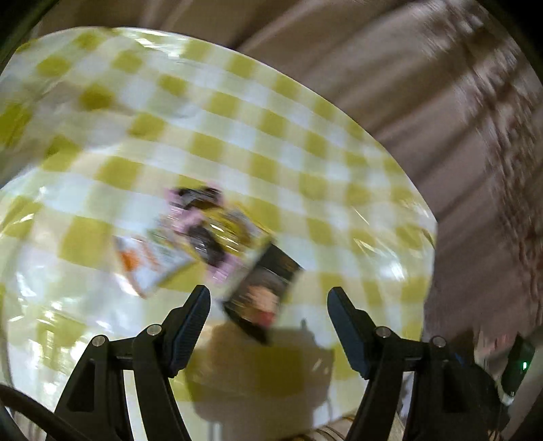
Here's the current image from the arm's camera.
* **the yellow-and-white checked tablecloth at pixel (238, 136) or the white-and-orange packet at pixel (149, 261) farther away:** The yellow-and-white checked tablecloth.
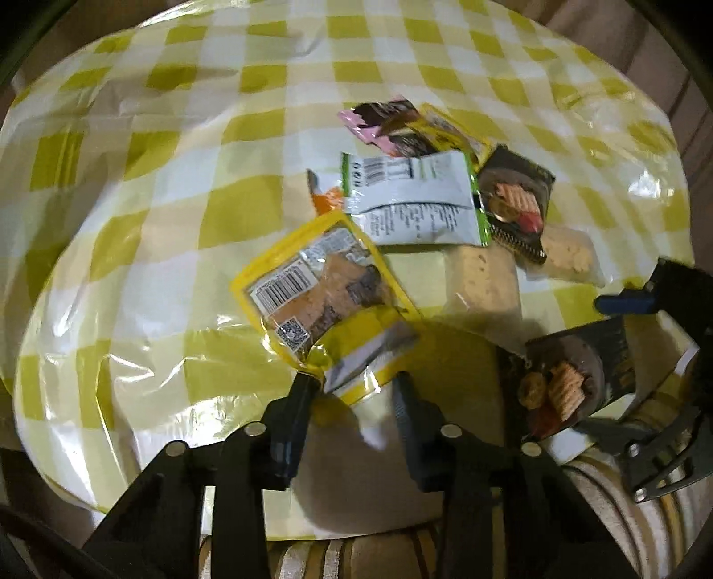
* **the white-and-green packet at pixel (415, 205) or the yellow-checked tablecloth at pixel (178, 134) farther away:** The yellow-checked tablecloth.
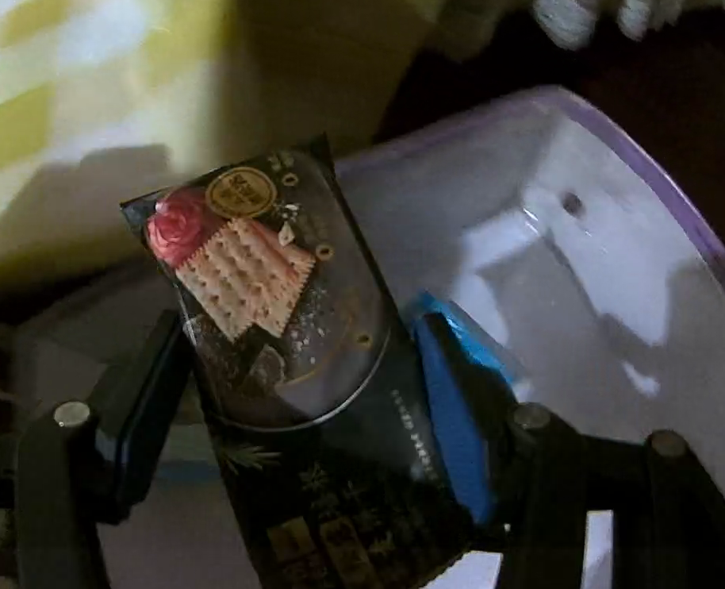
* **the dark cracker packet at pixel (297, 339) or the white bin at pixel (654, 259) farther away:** The white bin.
